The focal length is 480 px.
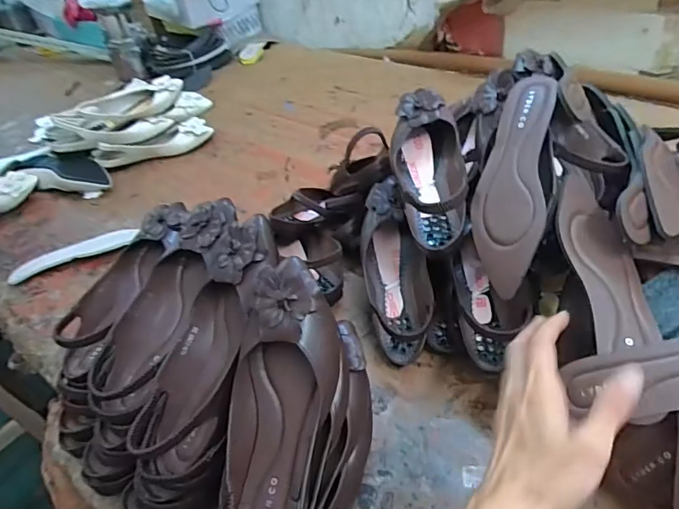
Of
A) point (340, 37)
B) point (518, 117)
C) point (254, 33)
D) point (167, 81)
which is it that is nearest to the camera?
point (518, 117)

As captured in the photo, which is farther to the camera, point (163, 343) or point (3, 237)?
point (3, 237)

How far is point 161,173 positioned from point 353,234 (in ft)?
2.018

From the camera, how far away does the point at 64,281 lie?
2.913 feet

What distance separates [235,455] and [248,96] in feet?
4.069

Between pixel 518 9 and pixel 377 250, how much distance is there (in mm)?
864

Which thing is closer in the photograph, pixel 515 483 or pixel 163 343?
pixel 515 483

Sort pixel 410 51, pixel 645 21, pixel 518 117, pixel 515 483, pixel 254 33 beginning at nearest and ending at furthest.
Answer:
pixel 515 483, pixel 518 117, pixel 645 21, pixel 410 51, pixel 254 33

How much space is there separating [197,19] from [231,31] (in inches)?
7.27

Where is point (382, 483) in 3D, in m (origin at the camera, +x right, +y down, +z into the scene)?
(0.047, 0.248, 0.519)

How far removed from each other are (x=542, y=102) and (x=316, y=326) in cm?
35.0

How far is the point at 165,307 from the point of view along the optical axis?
1.812ft

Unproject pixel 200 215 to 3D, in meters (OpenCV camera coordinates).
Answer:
(-0.157, -0.044, 0.547)

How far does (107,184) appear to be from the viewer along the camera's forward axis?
3.787 feet

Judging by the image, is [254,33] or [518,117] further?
[254,33]

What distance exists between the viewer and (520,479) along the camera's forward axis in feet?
1.062

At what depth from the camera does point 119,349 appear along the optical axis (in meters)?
0.522

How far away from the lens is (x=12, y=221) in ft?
3.758

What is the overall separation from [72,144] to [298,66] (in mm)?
733

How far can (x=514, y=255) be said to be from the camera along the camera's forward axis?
486mm

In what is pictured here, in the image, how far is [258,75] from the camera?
159.4cm

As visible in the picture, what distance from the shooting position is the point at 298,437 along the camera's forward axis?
16.54 inches

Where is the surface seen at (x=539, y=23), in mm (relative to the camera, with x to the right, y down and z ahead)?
(495, -572, 1178)
